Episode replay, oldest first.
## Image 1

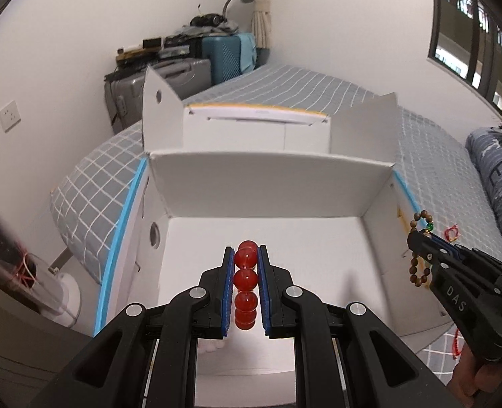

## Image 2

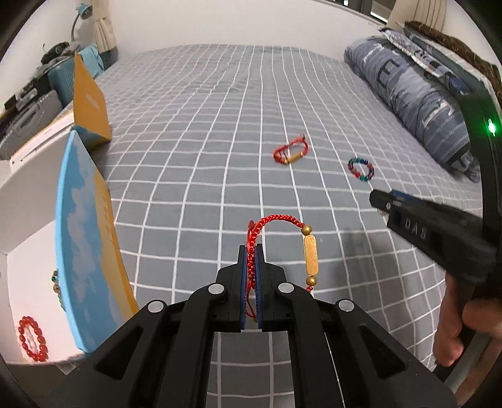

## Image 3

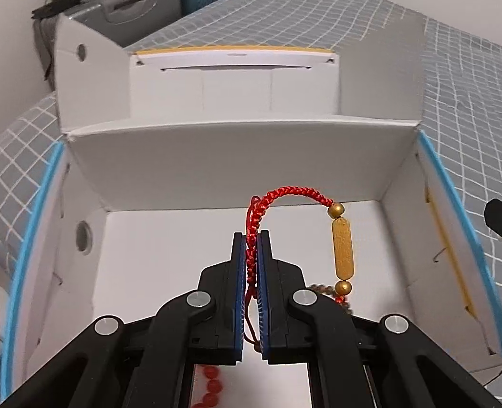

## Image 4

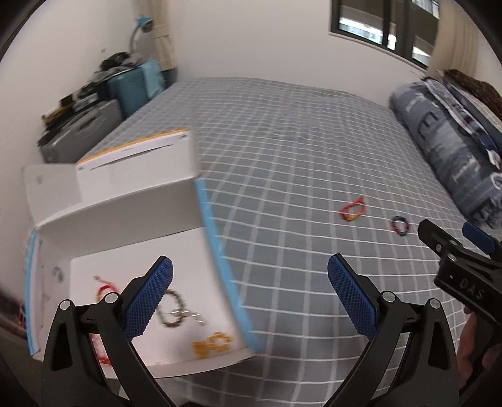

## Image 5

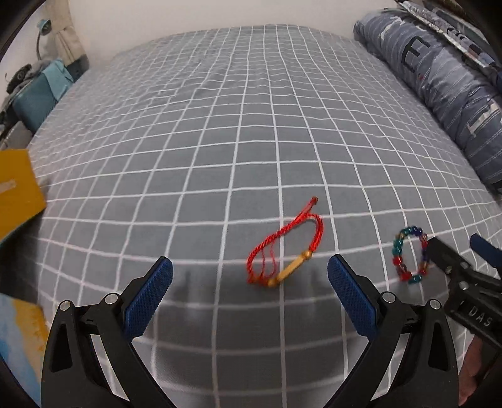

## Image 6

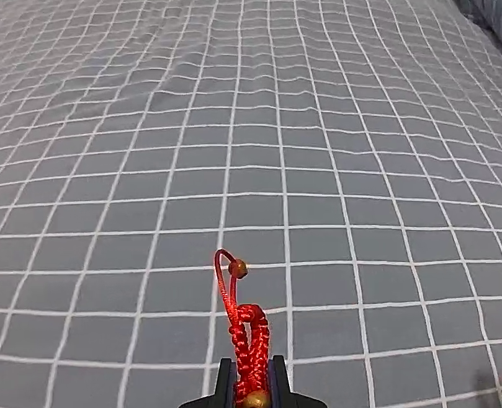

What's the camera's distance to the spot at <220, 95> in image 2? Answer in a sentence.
The picture puts the spot at <220, 95> in image 2 at a depth of 18.7 inches.
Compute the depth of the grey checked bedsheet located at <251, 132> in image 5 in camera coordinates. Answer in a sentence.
In camera coordinates, the grey checked bedsheet located at <251, 132> in image 5 has a depth of 9.8 inches.
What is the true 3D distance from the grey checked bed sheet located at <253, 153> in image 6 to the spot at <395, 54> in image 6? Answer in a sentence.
The spot at <395, 54> in image 6 lies at a distance from the grey checked bed sheet located at <253, 153> in image 6 of about 15.0 inches.
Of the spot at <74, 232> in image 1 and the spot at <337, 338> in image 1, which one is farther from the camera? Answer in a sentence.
Comparing the spot at <337, 338> in image 1 with the spot at <74, 232> in image 1, the object at greater depth is the spot at <74, 232> in image 1.
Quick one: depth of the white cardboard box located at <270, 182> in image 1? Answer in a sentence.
In camera coordinates, the white cardboard box located at <270, 182> in image 1 has a depth of 10.2 inches.
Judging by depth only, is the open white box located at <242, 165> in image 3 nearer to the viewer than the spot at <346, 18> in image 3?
Yes
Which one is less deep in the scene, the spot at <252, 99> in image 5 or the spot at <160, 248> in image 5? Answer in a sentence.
For the spot at <252, 99> in image 5 versus the spot at <160, 248> in image 5, closer to the camera is the spot at <160, 248> in image 5.
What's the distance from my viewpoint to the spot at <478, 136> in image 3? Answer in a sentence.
Judging by eye, the spot at <478, 136> in image 3 is 18.4 inches from the camera.
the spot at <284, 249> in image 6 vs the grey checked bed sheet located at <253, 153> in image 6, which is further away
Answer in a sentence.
Looking at the spot at <284, 249> in image 6 and the grey checked bed sheet located at <253, 153> in image 6, the one further back is the grey checked bed sheet located at <253, 153> in image 6.
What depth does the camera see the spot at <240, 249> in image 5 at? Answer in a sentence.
The distance from the camera to the spot at <240, 249> in image 5 is 6.3 inches.
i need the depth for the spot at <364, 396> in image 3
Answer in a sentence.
Measured from the camera, the spot at <364, 396> in image 3 is 1.8 inches away.
